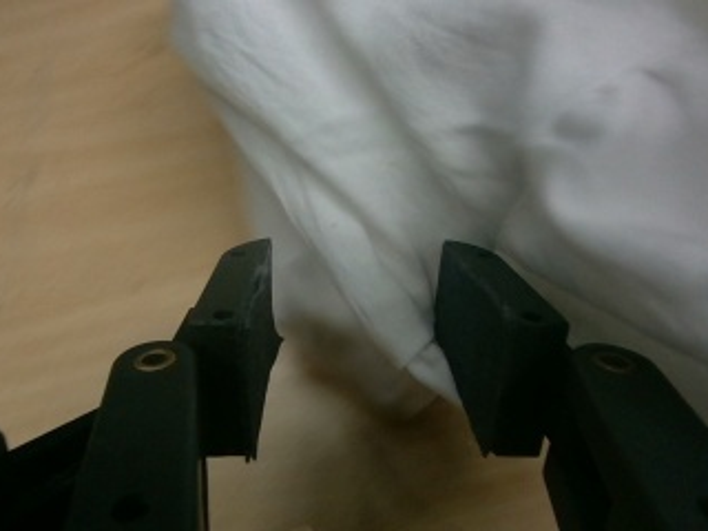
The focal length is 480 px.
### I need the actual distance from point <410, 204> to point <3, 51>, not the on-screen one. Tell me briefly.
Close to 27.2 cm.

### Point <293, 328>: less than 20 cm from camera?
yes

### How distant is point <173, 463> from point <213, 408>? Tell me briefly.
2.6 cm or so.

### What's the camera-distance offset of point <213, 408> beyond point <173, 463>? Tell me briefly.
Close to 2.6 cm.

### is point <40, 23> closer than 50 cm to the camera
yes

